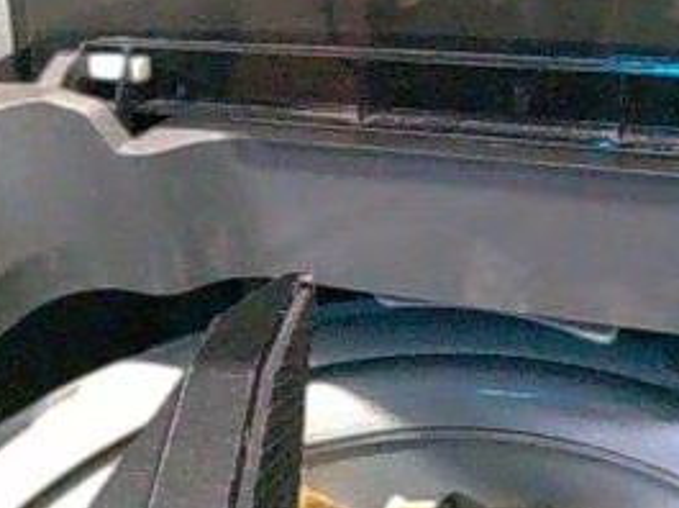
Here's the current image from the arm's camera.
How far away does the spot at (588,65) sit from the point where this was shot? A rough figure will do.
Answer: 352 millimeters.
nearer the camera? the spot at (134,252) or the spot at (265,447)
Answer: The spot at (265,447).
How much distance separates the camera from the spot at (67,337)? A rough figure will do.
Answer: 463 millimeters.
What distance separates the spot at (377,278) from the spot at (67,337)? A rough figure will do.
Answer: 144 millimeters.
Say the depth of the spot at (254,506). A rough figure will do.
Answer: 81 millimeters.
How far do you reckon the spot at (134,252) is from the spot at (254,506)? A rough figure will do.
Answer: 363 millimeters.
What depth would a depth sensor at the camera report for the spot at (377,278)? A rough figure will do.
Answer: 417 millimeters.
